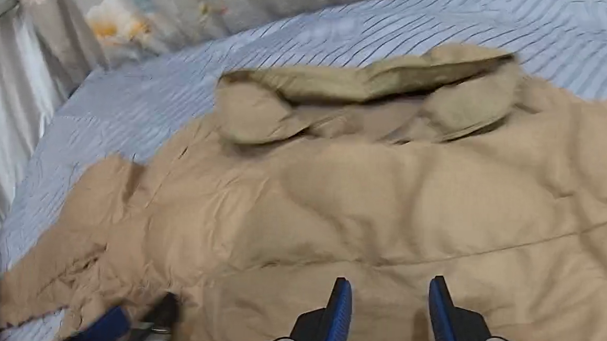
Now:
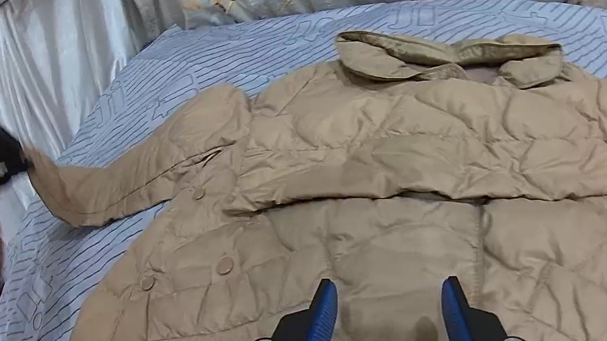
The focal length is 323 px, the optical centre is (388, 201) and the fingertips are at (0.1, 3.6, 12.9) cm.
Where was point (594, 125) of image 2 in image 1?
[565, 207]
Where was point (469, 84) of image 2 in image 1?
[359, 153]
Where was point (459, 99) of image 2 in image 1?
[335, 190]
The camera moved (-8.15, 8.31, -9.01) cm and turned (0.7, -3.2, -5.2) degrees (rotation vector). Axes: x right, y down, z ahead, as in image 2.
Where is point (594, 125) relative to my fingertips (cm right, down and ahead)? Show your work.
Same point in image 1: (565, 207)
Lens distortion: too large to triangulate
Estimated depth ≈ 24.2 cm
Right of the camera ≈ 18.6 cm
Down from the camera ≈ -6.8 cm
From the fingertips = (right, down, depth) - fingertips = (18.6, -6.8, 24.2) - (0.1, 3.6, 12.9) = (18.5, -10.4, 11.3) cm
Between the fingers? no
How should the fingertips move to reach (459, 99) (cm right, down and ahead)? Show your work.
Same point in image 1: (335, 190)
Lens distortion: small
With the camera's turn undone = (335, 190) rotated by (-0.7, 3.2, 5.2) degrees = (354, 190)
Parallax in x = 354 - 459 = -105 px
Pixels from centre = 354 - 388 = -34 px
Depth = (focal length × move right - pixels from centre × move ahead) / parallax = (323 × (-8.15) - (-34) × (-9.01)) / (-105) = (-2632.45 - 306.34) / (-105) = -2938.79 / (-105) = 28.0 cm
Right of the camera ≈ 6.5 cm
Down from the camera ≈ -9.3 cm
From the fingertips = (right, down, depth) - fingertips = (6.5, -9.3, 28.0) - (0.1, 3.6, 12.9) = (6.4, -12.9, 15.1) cm
Between the fingers? no
